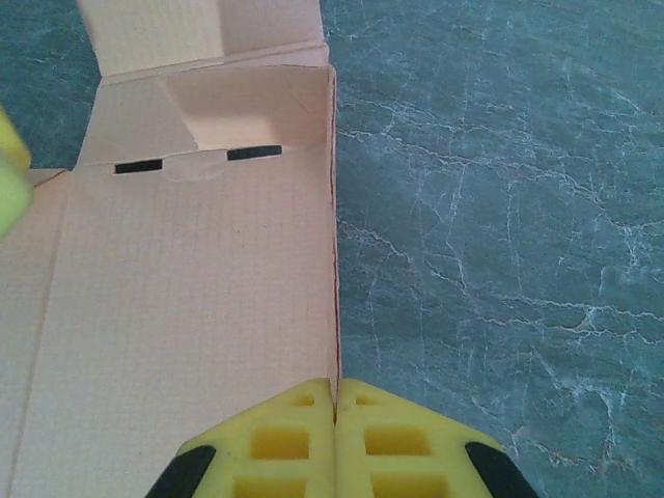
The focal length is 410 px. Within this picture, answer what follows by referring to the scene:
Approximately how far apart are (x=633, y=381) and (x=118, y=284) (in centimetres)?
18.8

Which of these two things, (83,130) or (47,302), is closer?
(47,302)

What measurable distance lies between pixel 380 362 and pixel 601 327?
0.090 m

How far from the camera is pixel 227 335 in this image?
0.409 feet

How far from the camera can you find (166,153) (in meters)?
0.149

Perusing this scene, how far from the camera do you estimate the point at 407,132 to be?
188 millimetres

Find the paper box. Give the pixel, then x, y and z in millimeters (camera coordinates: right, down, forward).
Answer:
(188,312), at (-47, 21, 128)

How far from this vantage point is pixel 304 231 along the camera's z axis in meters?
0.133

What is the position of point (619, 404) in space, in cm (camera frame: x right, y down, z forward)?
(10.4, 5.8, 14.8)

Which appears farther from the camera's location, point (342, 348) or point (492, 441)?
point (342, 348)

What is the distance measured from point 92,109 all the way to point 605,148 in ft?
0.754

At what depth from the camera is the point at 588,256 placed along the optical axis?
0.170m

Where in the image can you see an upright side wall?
[331, 314]

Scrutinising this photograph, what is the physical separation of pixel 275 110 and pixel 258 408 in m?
0.107

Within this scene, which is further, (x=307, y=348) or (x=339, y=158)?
(x=339, y=158)

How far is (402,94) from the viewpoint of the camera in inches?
7.72

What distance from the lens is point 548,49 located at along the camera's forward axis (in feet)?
0.708

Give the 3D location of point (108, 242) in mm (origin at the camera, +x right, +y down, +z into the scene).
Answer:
(-78, -1, 138)

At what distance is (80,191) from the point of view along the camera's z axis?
0.480ft
